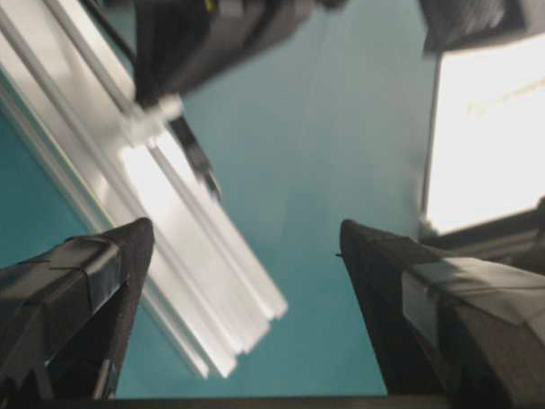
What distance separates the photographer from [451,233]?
1.489 ft

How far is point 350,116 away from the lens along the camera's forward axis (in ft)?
1.441

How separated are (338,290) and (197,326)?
117 mm

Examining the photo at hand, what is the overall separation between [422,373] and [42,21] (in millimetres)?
242

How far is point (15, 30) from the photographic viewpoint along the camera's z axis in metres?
0.264

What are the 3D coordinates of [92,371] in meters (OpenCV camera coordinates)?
(-0.039, 0.037, 0.124)

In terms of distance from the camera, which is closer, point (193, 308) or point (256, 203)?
point (193, 308)

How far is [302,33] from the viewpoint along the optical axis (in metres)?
0.429

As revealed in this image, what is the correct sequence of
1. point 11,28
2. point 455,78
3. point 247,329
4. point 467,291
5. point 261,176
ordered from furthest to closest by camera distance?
point 455,78
point 261,176
point 247,329
point 11,28
point 467,291

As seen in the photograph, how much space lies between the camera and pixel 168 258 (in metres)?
0.295

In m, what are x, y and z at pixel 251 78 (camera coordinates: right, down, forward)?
(-0.014, -0.085, 0.385)

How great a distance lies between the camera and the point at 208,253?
0.307 meters

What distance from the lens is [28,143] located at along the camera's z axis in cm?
27.9

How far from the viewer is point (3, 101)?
10.86 inches

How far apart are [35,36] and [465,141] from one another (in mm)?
393

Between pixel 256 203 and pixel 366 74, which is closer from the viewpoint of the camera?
pixel 256 203

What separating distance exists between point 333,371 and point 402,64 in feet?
0.907

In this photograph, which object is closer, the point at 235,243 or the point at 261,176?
the point at 235,243

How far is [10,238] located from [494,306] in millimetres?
234

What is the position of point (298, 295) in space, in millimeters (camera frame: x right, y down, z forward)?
(17, 57, 362)

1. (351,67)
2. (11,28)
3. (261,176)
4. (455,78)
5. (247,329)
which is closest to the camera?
(11,28)

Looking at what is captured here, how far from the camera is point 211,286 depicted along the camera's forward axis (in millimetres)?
307

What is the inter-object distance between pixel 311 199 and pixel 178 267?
12.5 centimetres
